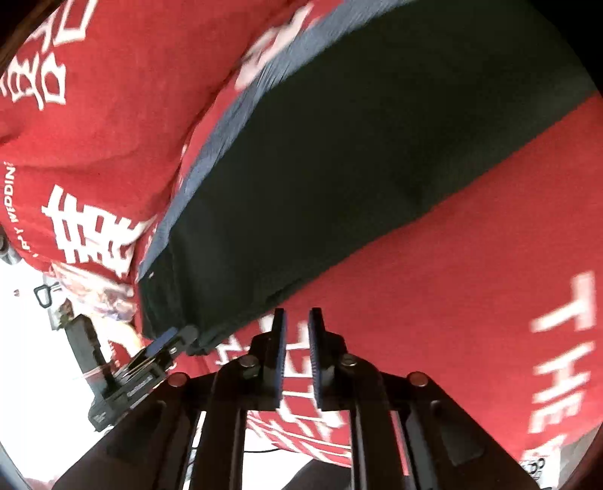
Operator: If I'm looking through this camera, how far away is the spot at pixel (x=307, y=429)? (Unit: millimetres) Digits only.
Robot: 181
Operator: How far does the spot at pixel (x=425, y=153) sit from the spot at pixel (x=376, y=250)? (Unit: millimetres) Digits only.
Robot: 60
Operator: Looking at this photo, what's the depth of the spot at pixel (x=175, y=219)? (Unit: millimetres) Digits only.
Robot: 288
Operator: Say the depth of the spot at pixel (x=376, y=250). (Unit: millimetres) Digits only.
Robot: 123
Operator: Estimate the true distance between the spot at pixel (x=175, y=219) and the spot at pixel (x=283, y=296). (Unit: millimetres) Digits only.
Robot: 215
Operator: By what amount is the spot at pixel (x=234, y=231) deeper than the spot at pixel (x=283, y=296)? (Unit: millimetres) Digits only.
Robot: 29
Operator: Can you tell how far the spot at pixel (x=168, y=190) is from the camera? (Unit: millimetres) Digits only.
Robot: 386
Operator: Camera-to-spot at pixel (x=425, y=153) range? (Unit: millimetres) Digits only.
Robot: 96
